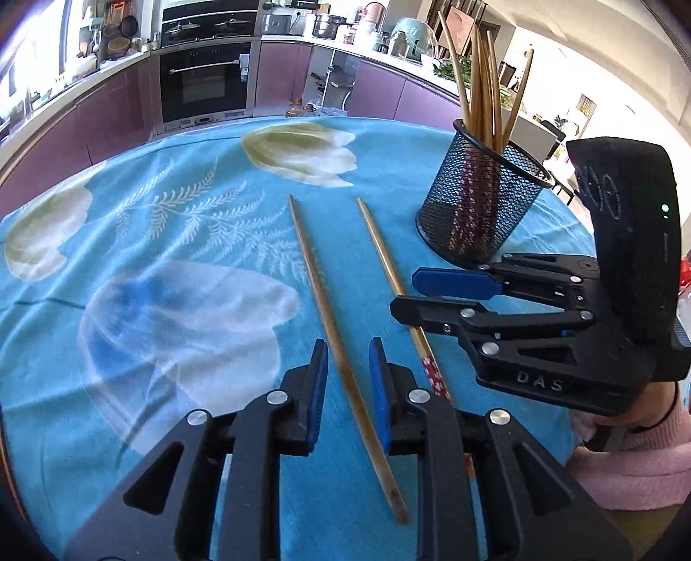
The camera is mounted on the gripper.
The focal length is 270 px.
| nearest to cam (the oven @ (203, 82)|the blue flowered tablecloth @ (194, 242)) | blue flowered tablecloth |
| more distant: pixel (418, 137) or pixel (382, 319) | pixel (418, 137) |
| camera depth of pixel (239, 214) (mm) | 186 |
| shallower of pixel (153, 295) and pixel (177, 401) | pixel (177, 401) |
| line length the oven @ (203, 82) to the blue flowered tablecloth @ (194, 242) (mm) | 2310 |
